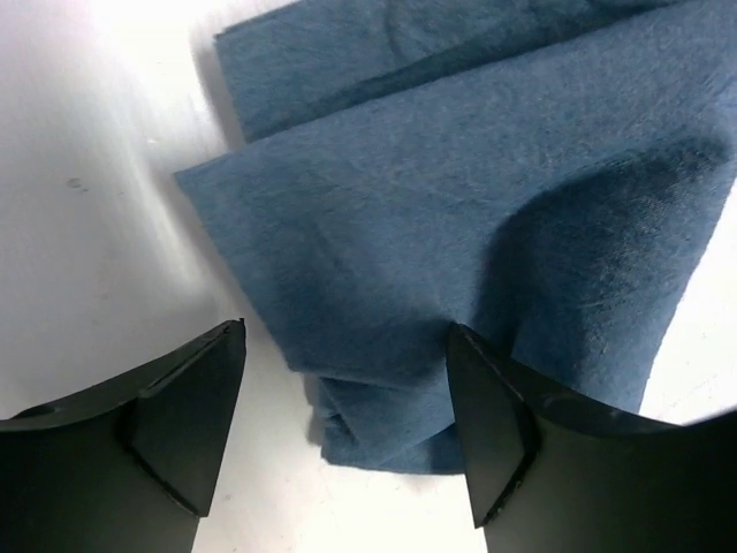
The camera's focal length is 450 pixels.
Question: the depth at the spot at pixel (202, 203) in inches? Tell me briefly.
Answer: From the viewpoint of this photo, the spot at pixel (202, 203) is 4.8 in away.

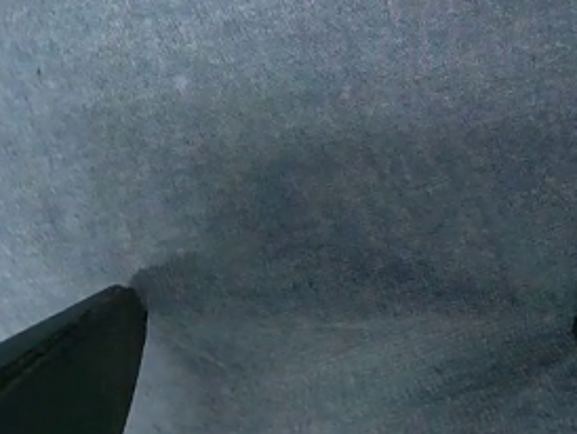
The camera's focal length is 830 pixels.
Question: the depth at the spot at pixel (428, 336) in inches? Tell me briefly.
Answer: From the viewpoint of this photo, the spot at pixel (428, 336) is 5.9 in away.

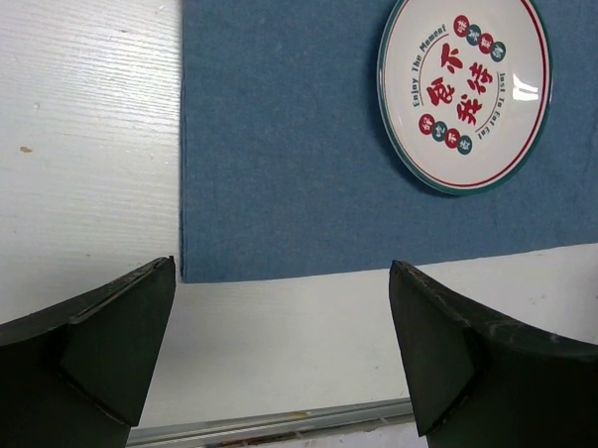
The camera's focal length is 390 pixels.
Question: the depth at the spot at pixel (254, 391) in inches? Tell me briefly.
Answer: From the viewpoint of this photo, the spot at pixel (254, 391) is 13.1 in away.

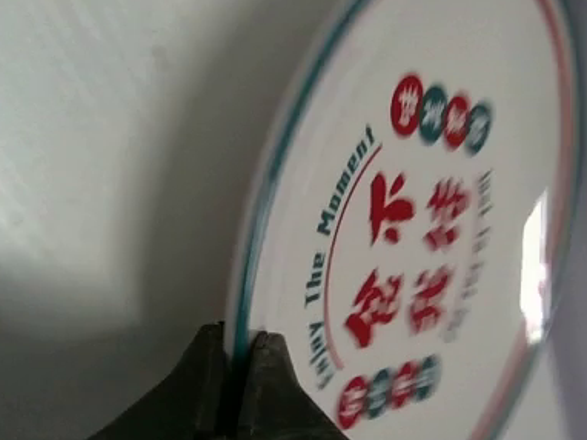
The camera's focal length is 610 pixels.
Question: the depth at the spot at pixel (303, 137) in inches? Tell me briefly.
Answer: From the viewpoint of this photo, the spot at pixel (303, 137) is 5.6 in away.

